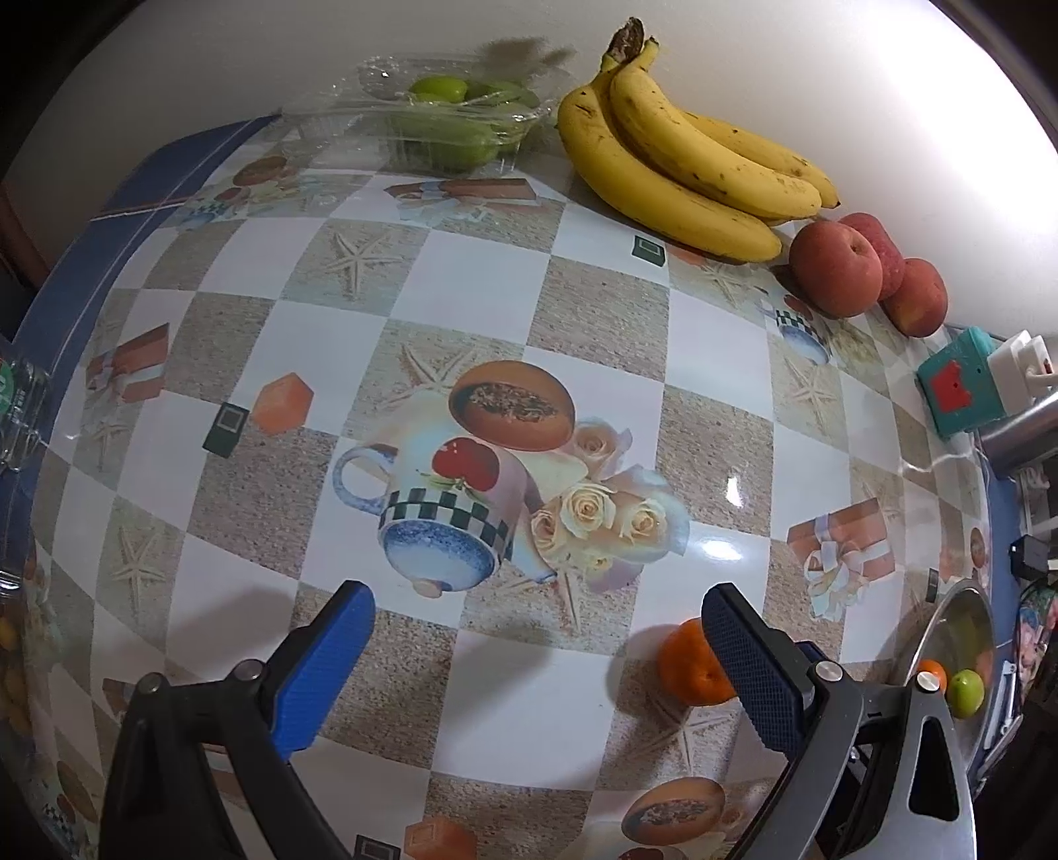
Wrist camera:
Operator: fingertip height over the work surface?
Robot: 2.2 centimetres.
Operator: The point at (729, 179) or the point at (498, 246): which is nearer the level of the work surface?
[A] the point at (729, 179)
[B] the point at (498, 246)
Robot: B
